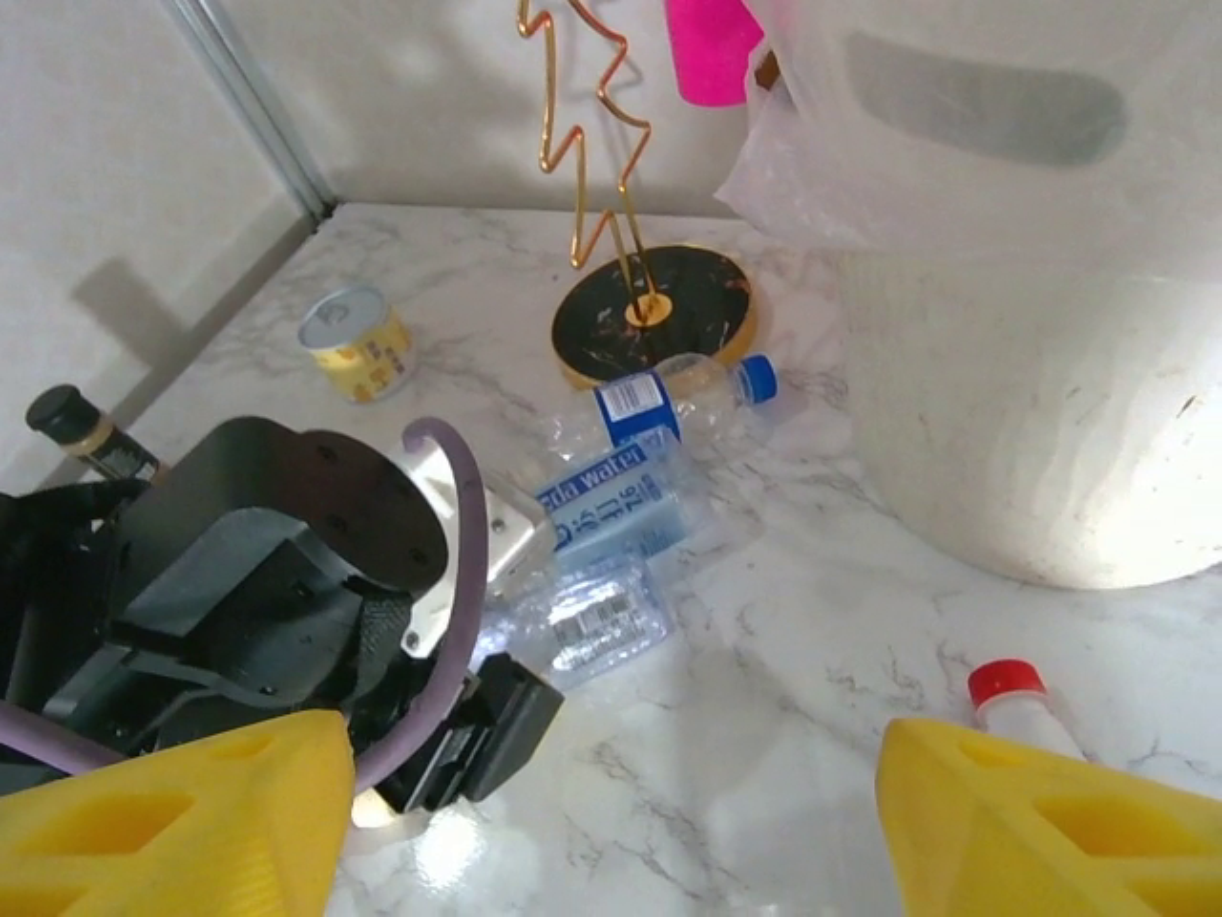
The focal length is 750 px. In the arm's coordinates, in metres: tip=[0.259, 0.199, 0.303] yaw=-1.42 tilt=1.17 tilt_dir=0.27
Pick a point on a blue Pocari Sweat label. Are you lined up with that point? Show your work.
Blue Pocari Sweat label: at (634, 405)
Going straight down, the gripper lands: below the image
Offset right in the image: about -0.048 m
Offset up in the image: about 0.290 m
Image right, in the arm's axes = (cos(yaw), sin(yaw)) = (cos(-1.42), sin(-1.42)) = (0.150, -0.989)
Image up, in the arm's axes = (-sin(yaw), cos(yaw)) = (0.989, 0.150)
Move = offset right * image right + offset up * image up = -0.048 * (0.150, -0.989) + 0.290 * (0.989, 0.150) = (0.280, 0.091) m
Goal = tip + move = (0.259, 0.199) + (0.280, 0.091) = (0.539, 0.290) m
Length of the move = sqrt(0.280^2 + 0.091^2) = 0.294 m
Lined up (within 0.02 m)? 0.294 >= 0.02, so no
